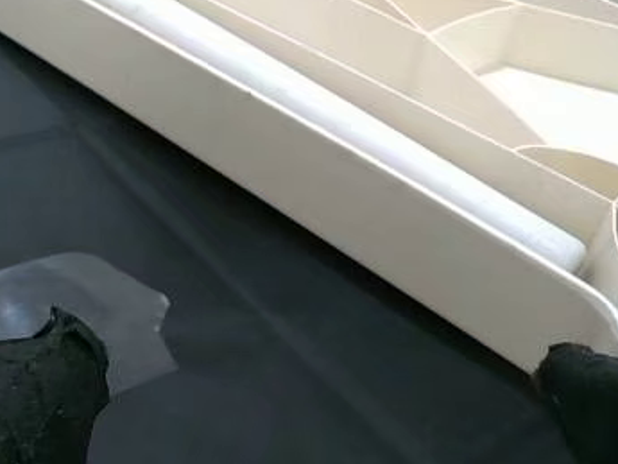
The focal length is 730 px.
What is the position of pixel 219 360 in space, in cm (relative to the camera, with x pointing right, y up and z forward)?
(-2.2, -3.3, 18.2)

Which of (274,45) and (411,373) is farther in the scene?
(274,45)

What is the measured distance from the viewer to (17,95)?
0.27 m

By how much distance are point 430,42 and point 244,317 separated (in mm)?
166

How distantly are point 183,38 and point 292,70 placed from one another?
4.5 cm

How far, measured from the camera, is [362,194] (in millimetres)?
226

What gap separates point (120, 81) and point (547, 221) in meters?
0.16

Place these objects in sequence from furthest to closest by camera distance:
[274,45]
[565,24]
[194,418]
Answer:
[565,24], [274,45], [194,418]

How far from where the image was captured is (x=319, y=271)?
0.728 ft

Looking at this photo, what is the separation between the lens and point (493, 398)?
0.622ft

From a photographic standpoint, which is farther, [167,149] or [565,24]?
[565,24]

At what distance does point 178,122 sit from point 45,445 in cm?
19.8

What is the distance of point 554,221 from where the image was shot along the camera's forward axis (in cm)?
23.9

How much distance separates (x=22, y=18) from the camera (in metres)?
0.30

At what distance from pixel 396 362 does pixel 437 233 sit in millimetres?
42

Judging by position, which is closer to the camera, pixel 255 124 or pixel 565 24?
pixel 255 124

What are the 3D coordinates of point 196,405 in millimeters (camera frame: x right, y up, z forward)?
(-26, -41, 168)

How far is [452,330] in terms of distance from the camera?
0.21 metres

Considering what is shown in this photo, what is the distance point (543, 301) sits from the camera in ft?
0.65

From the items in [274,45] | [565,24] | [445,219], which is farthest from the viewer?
[565,24]

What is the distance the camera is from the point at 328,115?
245mm

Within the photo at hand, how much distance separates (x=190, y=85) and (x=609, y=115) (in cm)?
22.5

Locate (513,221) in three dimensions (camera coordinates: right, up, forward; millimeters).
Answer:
(61, 3, 219)
